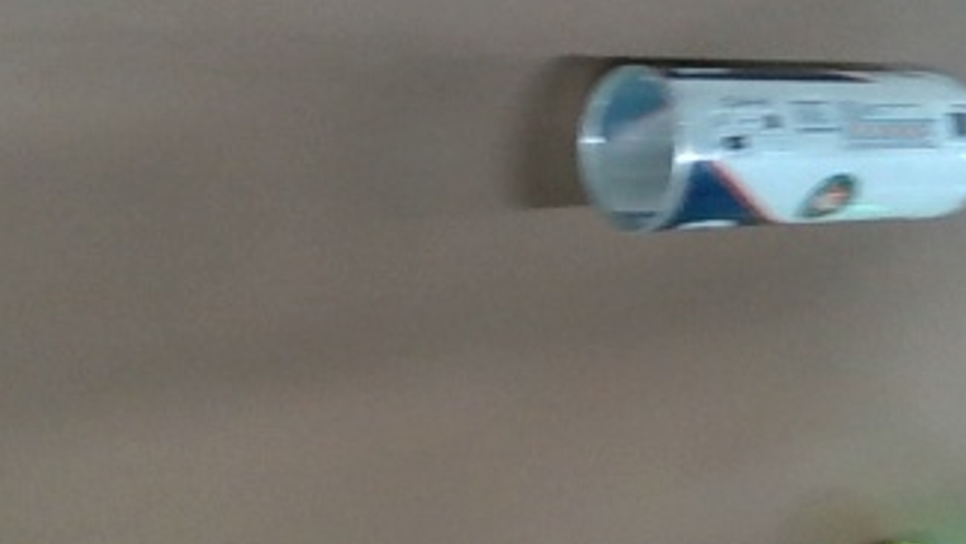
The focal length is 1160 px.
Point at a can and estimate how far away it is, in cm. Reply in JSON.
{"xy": [685, 147], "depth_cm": 48.0}
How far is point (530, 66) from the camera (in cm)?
51.7
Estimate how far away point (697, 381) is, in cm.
65.4
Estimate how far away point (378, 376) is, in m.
0.553
